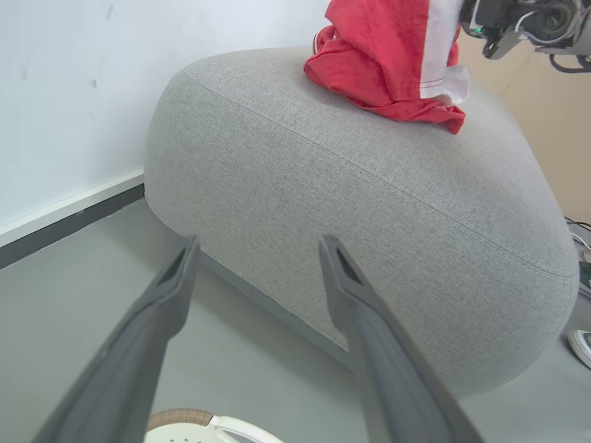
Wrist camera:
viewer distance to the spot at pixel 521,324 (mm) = 300
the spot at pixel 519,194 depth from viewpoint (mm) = 339
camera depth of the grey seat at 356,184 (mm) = 315
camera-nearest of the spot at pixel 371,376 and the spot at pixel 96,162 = spot at pixel 371,376
